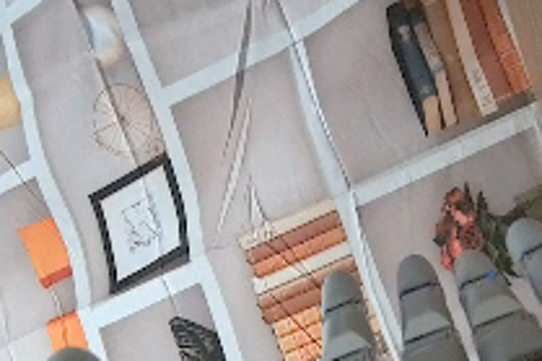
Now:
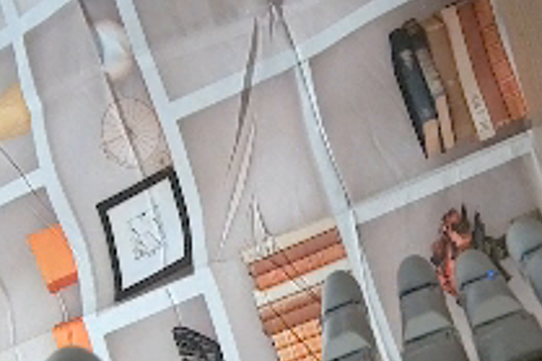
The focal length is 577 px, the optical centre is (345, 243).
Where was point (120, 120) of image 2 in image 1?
[112, 108]
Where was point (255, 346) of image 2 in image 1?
[255, 336]
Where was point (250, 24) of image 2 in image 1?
[243, 5]
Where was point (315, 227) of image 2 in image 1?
[313, 210]
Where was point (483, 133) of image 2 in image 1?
[486, 108]
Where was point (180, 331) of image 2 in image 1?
[177, 322]
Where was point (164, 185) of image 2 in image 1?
[158, 173]
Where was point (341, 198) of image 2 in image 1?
[340, 180]
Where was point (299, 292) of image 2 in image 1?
[298, 278]
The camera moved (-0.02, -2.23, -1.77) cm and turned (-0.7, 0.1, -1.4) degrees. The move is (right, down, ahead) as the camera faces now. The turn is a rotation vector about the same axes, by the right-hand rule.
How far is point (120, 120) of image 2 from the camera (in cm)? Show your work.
Match in image 1: (112, 108)
Lens distortion: small, but non-square pixels can throw off triangulation
Estimated depth: about 62.1 cm
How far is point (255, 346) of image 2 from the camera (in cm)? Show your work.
Match in image 1: (255, 336)
Lens distortion: small, but non-square pixels can throw off triangulation
Estimated depth: about 59.7 cm
